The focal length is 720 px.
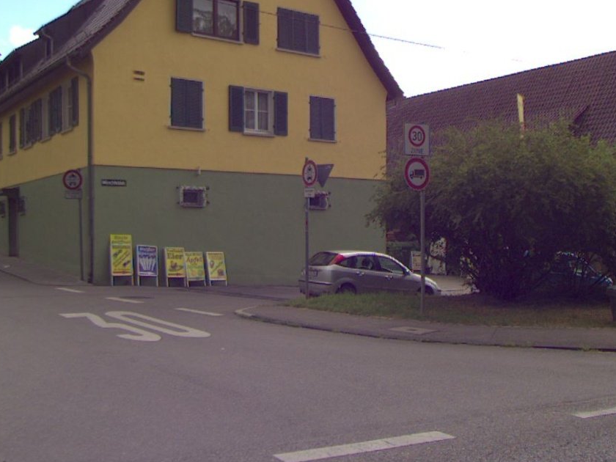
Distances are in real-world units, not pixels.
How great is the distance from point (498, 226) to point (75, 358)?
993 cm

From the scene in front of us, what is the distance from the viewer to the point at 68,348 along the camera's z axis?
372 inches

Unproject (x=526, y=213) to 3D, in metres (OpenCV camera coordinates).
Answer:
(4.14, -0.33, 13.60)

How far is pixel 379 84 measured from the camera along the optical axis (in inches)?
1066

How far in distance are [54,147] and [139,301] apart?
10.1 metres

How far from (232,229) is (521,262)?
35.9 ft

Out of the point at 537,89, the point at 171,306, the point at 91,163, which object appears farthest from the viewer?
the point at 537,89

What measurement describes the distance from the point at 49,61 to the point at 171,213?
5618 millimetres

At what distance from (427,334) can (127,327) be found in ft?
15.8

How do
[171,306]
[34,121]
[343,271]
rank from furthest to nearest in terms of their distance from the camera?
1. [34,121]
2. [343,271]
3. [171,306]

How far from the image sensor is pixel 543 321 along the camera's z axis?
12.3 meters

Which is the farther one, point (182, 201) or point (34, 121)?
point (34, 121)

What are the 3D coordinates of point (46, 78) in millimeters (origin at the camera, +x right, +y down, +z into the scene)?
(-8727, -4910, 24180)

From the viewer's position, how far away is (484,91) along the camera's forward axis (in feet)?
144

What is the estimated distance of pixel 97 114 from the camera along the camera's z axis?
20.9 meters

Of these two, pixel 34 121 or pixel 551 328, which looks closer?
pixel 551 328

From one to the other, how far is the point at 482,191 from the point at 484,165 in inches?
18.8

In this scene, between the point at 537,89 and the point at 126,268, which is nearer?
the point at 126,268

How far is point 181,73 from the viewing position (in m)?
22.4

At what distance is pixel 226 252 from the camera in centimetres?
2335

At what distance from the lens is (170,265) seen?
866 inches

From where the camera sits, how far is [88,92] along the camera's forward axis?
20.8 metres

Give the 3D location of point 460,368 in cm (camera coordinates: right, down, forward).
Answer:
(178, 154, 838)
